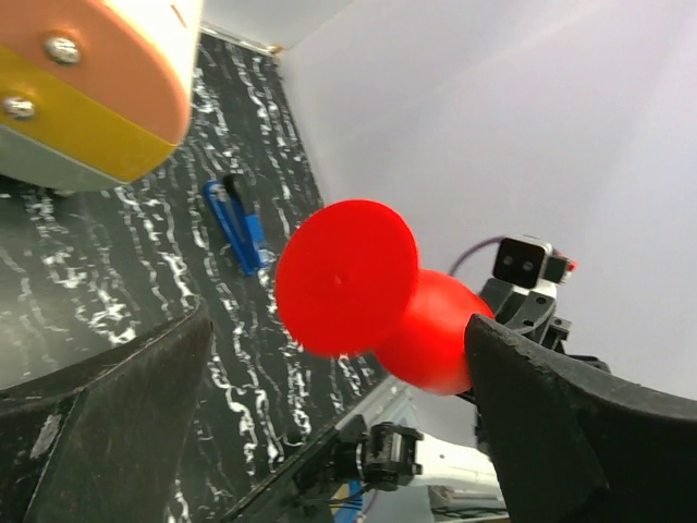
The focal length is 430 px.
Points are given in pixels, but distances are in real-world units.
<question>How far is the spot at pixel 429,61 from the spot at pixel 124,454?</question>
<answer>Around 33.1 in.</answer>
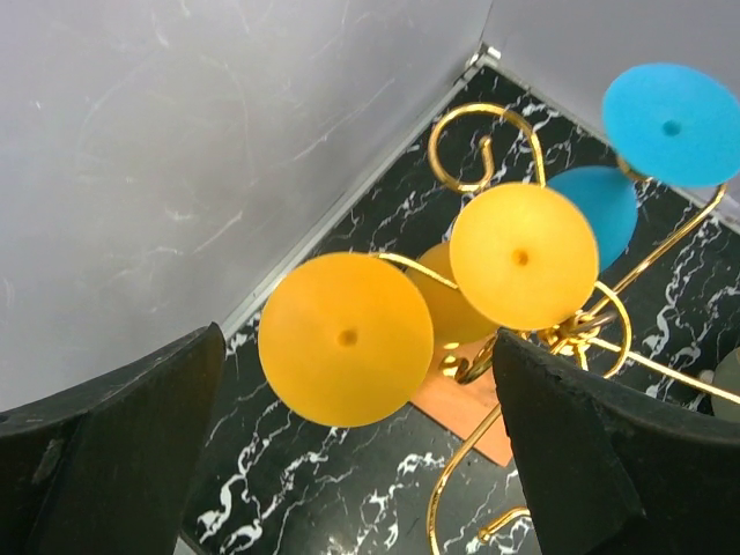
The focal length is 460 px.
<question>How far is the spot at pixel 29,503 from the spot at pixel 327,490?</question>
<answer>Around 18.6 in.</answer>
